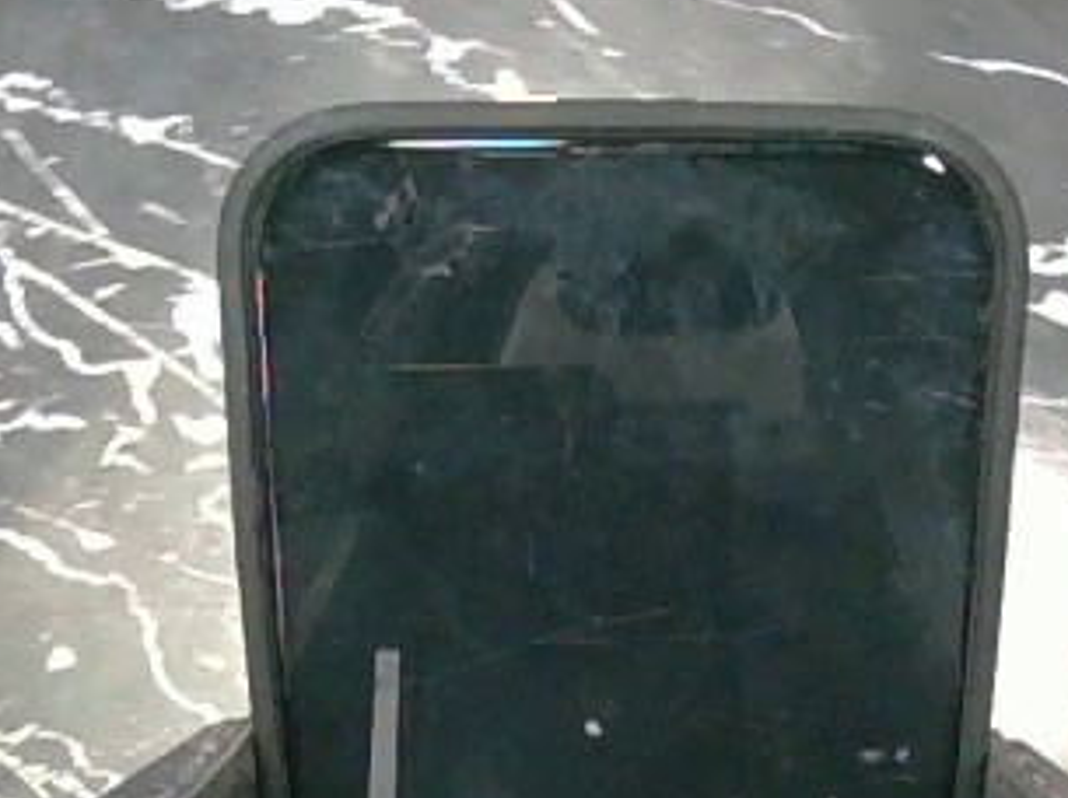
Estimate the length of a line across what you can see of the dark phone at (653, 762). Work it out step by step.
True size ≈ 7.1 cm
Edge pixels: (264, 762), (978, 762)
Size in the image = 978 − 264 = 714 px
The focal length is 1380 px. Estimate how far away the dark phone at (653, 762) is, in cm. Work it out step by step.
Depth = focal length × true size ÷ size in the image = 1380 × 7.1 ÷ 714 = 13.7 cm
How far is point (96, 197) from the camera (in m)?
0.31
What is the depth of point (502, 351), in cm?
12.7
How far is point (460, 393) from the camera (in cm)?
12.8
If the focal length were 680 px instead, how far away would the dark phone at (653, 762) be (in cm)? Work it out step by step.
Depth = focal length × true size ÷ size in the image = 680 × 7.1 ÷ 714 = 6.8 cm
